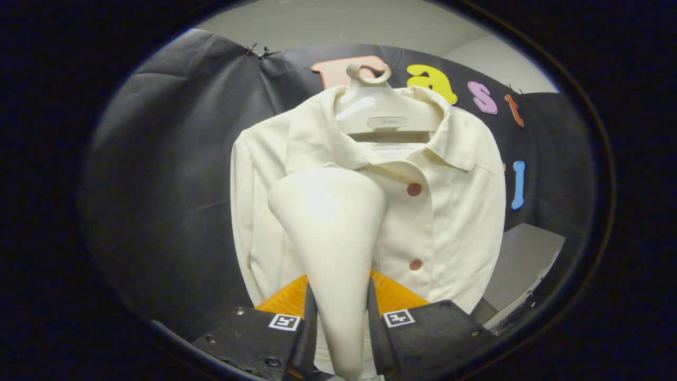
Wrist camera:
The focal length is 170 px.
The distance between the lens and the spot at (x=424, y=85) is 45 centimetres.
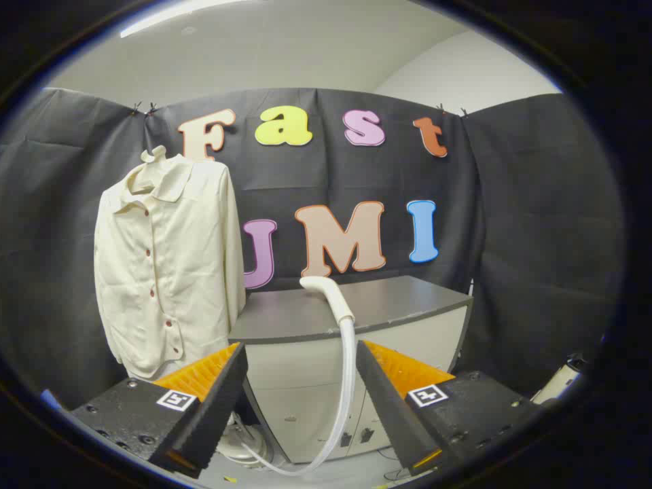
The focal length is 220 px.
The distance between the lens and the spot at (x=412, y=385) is 8 centimetres.
